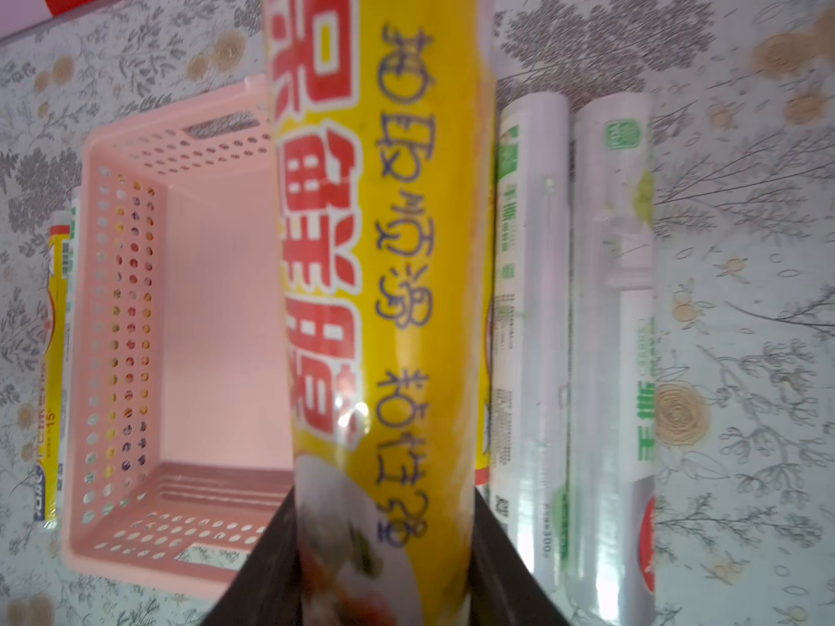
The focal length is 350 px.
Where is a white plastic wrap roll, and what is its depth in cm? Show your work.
Position in the image: (531, 170)
Opposite edges: (493, 342), (567, 342)
Size in pixels = 567 - 493 = 74 px
Physical size: about 5.1 cm
Depth = focal length * physical size / size in pixels = 350 * 5.1 / 74 = 24.1 cm
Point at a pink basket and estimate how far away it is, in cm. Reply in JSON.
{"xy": [180, 453], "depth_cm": 34.8}
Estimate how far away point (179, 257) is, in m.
0.370
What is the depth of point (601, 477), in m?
0.245
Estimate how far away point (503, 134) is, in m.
0.273
